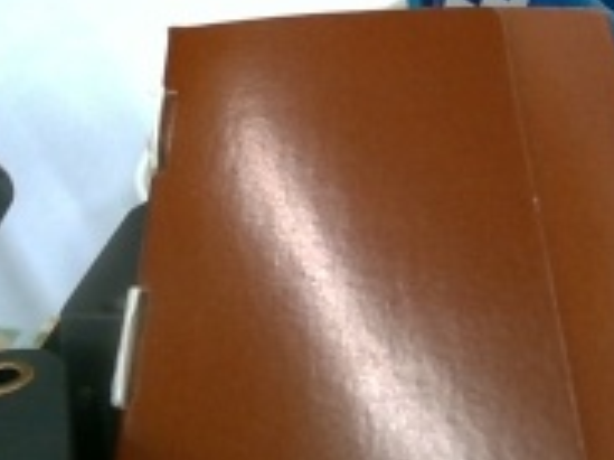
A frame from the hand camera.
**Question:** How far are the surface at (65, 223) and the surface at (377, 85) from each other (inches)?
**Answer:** approx 13.0 inches

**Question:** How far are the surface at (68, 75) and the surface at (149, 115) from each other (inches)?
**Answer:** approx 2.7 inches

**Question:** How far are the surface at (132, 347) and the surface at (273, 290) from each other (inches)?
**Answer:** approx 0.6 inches

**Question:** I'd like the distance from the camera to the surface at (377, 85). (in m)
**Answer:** About 0.091 metres from the camera.

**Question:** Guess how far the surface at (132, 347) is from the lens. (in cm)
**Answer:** Looks like 7.5 centimetres.

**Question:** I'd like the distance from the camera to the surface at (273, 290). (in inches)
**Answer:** Looks like 3.0 inches.

